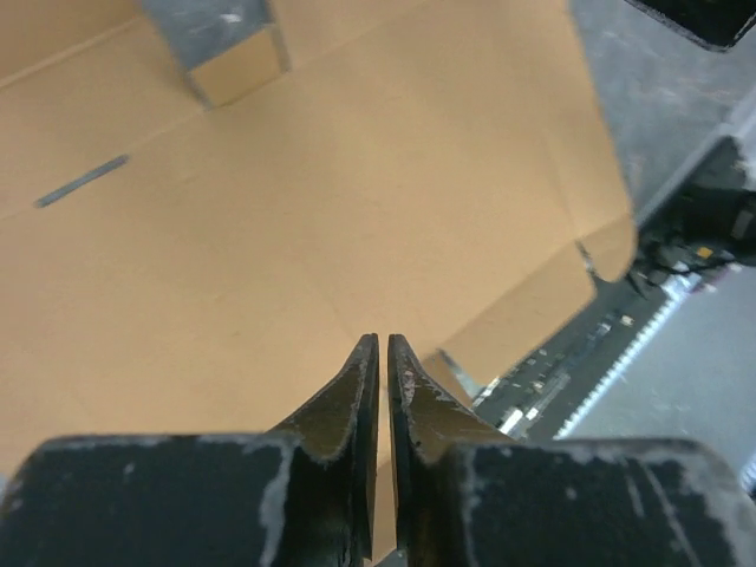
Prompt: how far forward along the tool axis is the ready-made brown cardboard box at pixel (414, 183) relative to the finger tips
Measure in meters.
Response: roughly 0.222 m

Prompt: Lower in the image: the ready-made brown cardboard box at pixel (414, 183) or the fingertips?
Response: the fingertips

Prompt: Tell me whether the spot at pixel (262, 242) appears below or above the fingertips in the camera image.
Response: above

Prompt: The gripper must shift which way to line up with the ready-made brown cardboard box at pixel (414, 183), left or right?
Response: right

